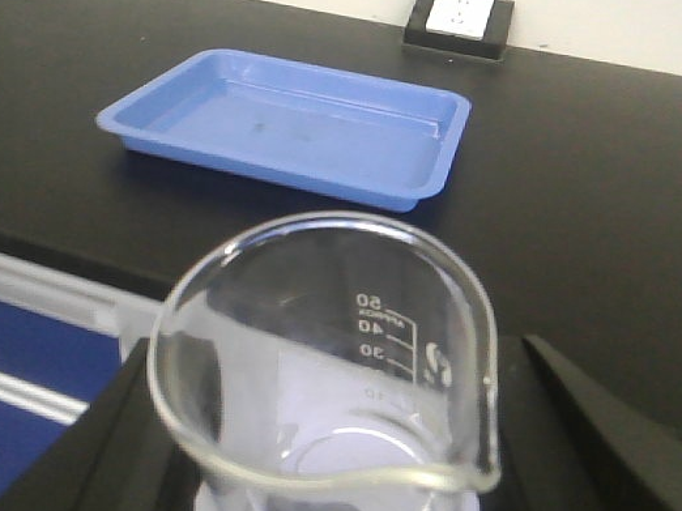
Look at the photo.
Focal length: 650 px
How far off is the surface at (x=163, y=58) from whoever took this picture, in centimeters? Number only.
81.8
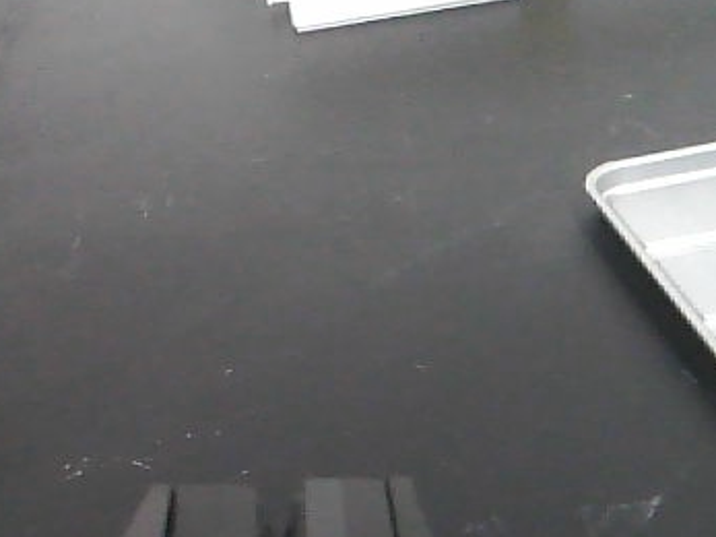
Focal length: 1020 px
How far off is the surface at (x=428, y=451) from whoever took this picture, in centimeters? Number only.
30.7
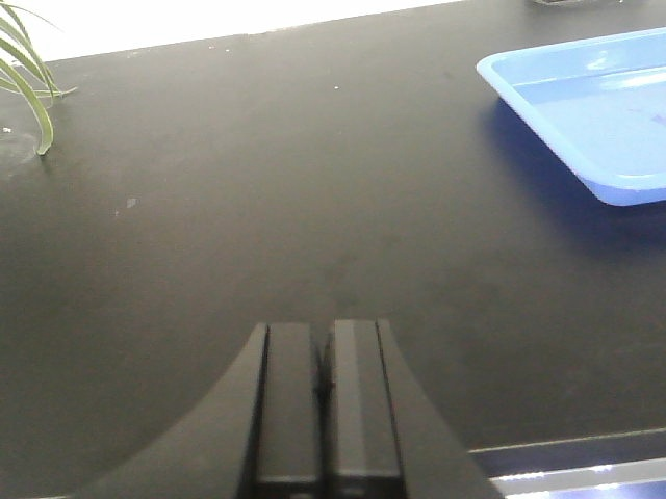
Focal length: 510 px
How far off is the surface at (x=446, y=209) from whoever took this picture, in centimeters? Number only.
36.2
